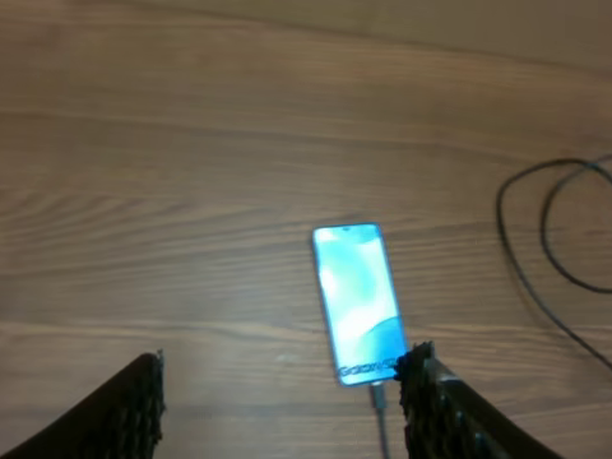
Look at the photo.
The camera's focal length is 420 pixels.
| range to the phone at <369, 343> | 40 centimeters |
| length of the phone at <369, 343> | 16 centimeters |
